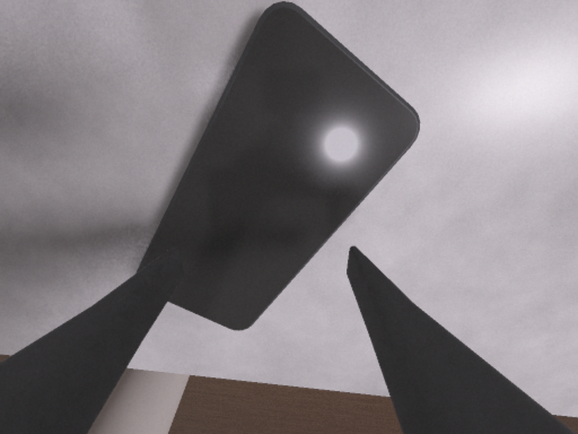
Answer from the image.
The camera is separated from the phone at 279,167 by 0.096 meters.
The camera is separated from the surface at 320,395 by 1.641 meters.
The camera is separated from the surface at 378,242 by 0.121 meters.
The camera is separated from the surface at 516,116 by 0.094 meters.
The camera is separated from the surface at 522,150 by 0.100 meters.
